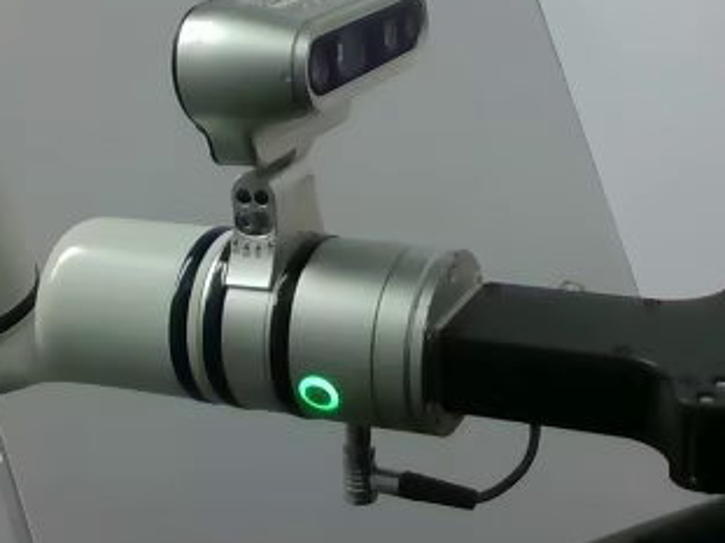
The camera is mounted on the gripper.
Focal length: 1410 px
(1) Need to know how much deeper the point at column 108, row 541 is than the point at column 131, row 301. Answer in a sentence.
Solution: The point at column 108, row 541 is farther from the camera than the point at column 131, row 301 by 9.9 inches.
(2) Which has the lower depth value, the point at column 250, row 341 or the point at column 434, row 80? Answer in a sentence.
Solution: Looking at the point at column 250, row 341 and the point at column 434, row 80, the camera sits closer to the point at column 250, row 341.
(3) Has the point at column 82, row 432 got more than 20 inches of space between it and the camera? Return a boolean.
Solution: True
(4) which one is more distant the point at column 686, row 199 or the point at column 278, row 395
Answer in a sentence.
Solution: Between the point at column 278, row 395 and the point at column 686, row 199, the one that lies farther from the camera is the point at column 686, row 199.
